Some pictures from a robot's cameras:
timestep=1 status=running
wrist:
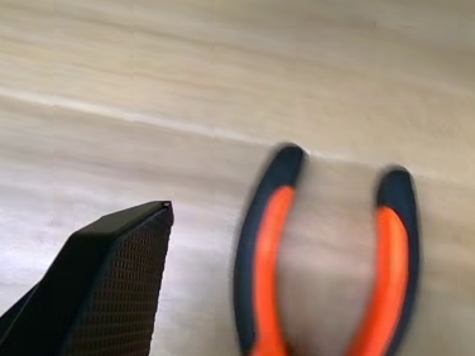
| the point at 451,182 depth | 17.1 cm |
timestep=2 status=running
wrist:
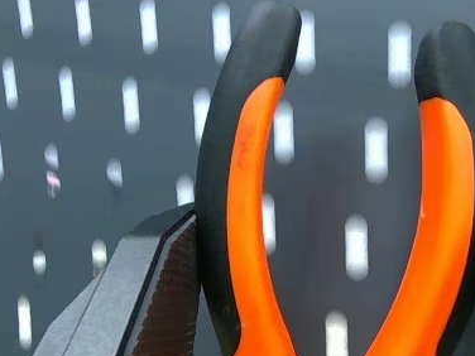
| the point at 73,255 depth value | 14.6 cm |
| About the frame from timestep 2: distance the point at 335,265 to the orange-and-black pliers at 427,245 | 3.9 cm |
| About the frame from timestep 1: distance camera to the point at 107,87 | 18.4 cm |
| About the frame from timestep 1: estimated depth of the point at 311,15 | 19.3 cm |
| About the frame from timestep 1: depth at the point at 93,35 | 19.1 cm |
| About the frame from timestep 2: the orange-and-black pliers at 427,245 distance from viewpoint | 8.0 cm |
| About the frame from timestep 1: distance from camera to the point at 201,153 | 17.6 cm |
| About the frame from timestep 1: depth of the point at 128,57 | 18.8 cm |
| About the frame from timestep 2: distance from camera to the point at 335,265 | 11.6 cm |
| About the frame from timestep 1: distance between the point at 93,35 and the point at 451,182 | 14.2 cm |
